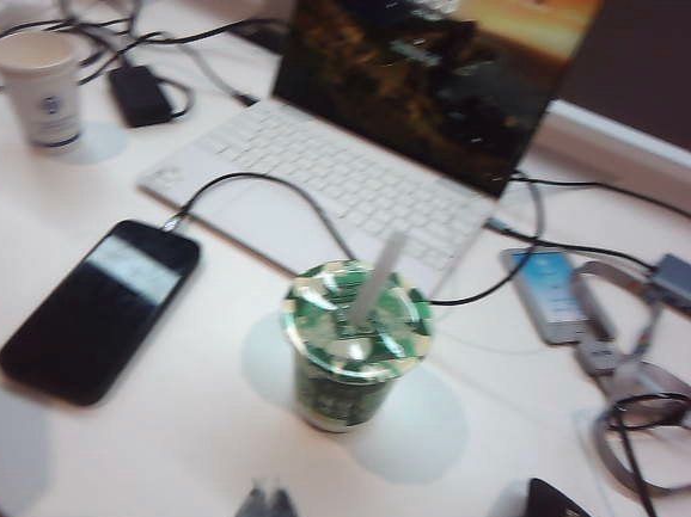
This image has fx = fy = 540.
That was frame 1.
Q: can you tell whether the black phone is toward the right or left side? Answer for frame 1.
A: left
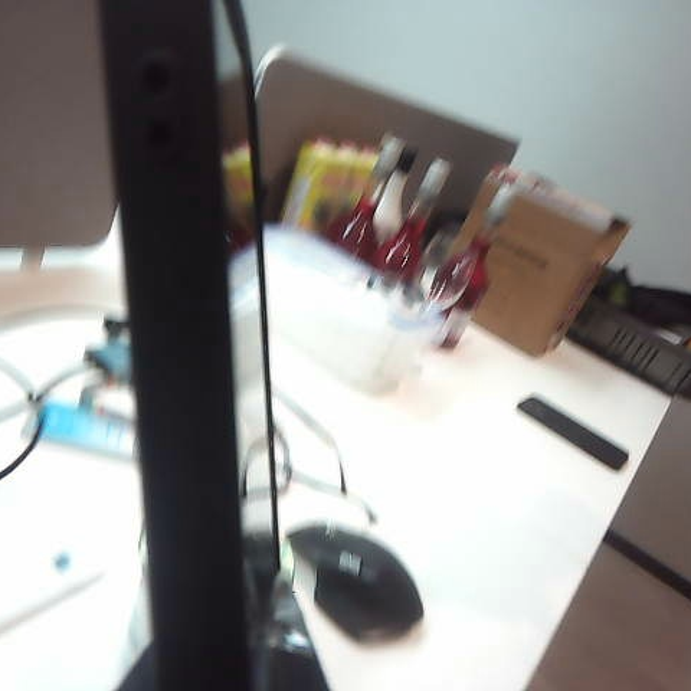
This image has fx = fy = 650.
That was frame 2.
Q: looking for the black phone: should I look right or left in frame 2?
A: right
